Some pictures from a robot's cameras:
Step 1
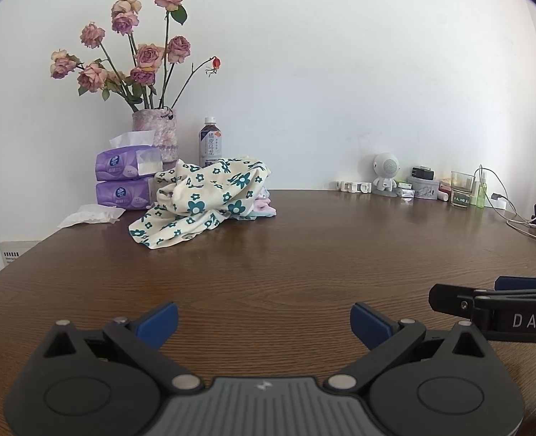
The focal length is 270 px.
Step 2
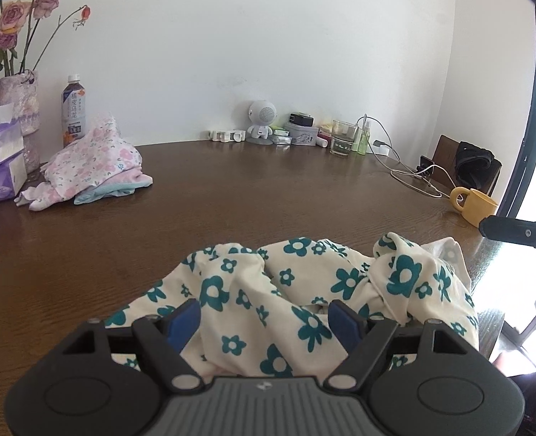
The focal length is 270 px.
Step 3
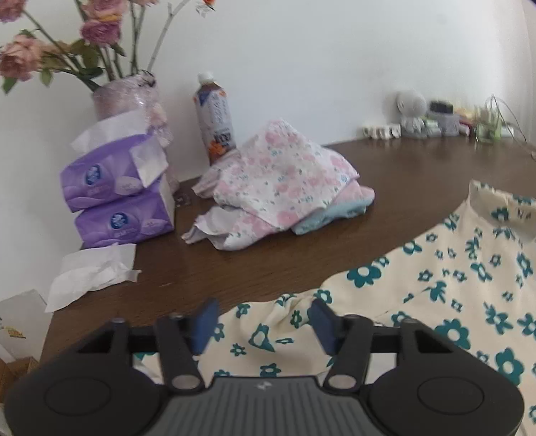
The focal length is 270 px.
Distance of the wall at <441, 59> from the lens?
I'd estimate 619 millimeters.
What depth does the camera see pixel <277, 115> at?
I'd say 574 millimeters.
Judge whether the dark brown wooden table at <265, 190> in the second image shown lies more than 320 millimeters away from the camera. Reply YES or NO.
YES
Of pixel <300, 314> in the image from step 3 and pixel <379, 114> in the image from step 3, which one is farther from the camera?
Looks like pixel <379, 114> in the image from step 3.
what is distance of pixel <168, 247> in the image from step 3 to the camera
323 millimeters.
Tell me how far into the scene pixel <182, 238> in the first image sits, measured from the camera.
Depth: 364 millimeters.
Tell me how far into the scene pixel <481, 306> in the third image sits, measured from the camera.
About 162 millimeters from the camera.
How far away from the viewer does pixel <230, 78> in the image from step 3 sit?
Roughly 506 millimeters from the viewpoint.
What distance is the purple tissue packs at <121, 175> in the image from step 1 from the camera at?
About 503 millimeters.
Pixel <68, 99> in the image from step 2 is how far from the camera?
Its depth is about 431 millimeters.
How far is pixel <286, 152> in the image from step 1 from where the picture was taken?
It's 776 millimeters away.
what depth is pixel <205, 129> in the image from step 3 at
About 486 millimeters.
